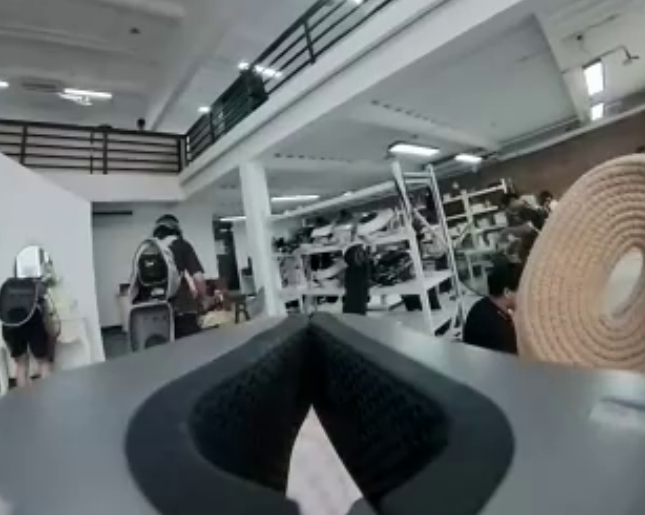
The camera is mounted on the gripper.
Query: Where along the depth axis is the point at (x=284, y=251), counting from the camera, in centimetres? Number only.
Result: 359.0
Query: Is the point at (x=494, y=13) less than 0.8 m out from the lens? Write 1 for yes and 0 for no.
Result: 0
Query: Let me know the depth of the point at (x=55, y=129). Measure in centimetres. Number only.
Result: 397.1
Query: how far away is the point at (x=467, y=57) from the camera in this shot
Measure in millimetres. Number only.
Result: 2448
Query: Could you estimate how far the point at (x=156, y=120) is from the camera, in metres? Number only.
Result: 6.935
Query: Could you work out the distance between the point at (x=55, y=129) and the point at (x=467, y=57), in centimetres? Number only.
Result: 608.6
